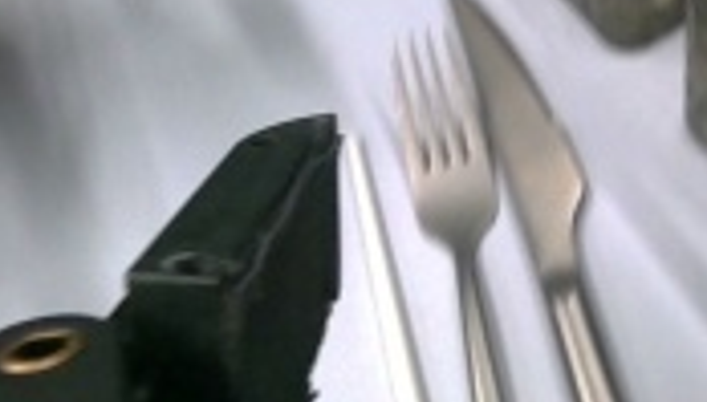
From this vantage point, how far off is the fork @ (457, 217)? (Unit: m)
0.248 m
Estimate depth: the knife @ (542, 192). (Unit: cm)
24.3 cm
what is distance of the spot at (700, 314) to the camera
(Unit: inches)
8.4 in
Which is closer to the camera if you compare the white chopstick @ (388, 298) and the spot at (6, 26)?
the white chopstick @ (388, 298)
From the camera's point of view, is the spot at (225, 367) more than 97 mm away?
no
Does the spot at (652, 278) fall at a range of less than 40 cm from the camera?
yes
